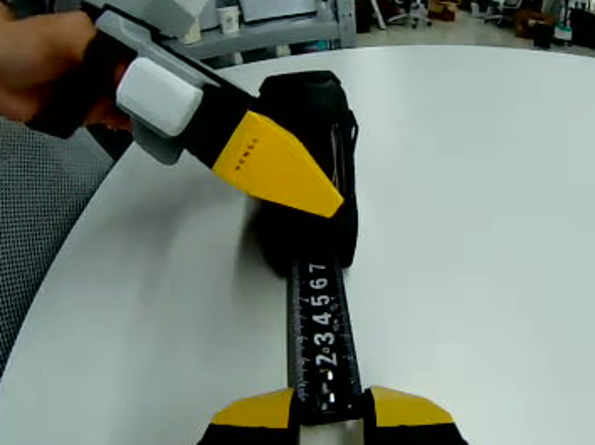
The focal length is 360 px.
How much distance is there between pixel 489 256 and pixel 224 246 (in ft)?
0.503

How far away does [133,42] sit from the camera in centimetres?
13.0

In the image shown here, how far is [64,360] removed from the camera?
0.527 ft

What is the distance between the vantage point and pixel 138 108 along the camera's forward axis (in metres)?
0.128

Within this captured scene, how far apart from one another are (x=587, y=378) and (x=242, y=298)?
174 millimetres

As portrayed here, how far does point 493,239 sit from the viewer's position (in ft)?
0.591

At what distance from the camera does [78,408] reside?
0.450ft

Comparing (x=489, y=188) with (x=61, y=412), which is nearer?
(x=61, y=412)

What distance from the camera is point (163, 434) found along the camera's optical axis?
0.417 ft

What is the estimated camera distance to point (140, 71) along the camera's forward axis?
124mm

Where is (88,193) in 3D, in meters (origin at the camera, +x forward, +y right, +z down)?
(0.311, -0.210, -0.028)

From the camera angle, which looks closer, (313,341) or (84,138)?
(313,341)

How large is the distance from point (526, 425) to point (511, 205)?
0.142 metres

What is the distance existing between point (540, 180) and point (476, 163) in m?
0.051

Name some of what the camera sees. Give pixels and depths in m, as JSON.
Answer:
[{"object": "blade", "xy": [321, 319], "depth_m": 0.143}, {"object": "case", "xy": [316, 103], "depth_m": 0.152}]

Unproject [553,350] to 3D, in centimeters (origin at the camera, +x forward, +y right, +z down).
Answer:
(12.3, 11.5, 5.9)

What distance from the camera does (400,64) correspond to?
1.414 feet

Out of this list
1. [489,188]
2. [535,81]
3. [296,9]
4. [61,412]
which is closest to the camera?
[61,412]
